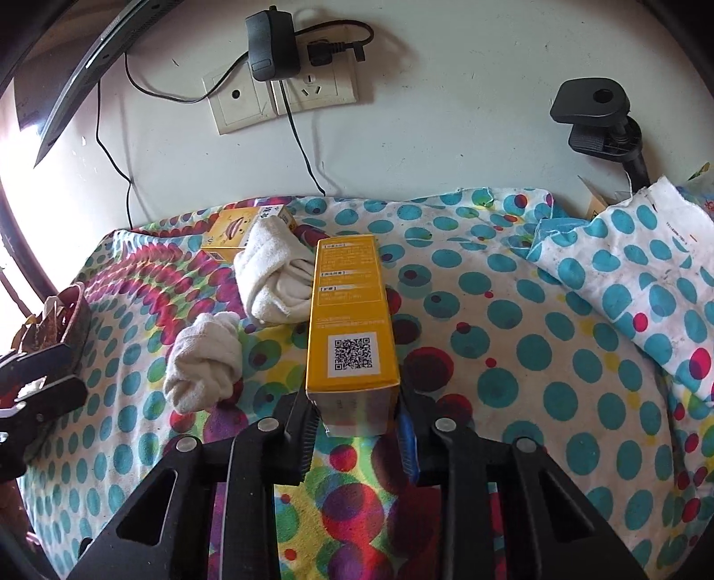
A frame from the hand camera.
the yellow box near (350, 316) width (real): 29 millimetres
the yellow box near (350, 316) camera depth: 100 millimetres
